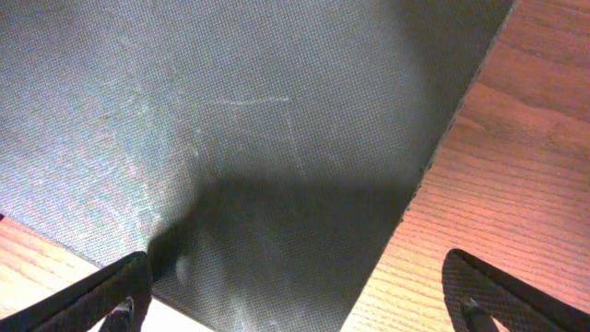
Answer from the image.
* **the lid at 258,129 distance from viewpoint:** 9.7 cm
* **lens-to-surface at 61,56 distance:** 10.1 cm
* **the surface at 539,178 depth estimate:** 16.2 cm
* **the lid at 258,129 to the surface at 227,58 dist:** 2.6 cm
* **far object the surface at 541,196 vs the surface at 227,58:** the surface at 541,196
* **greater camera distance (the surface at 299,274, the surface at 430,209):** the surface at 430,209
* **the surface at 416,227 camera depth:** 16.8 cm
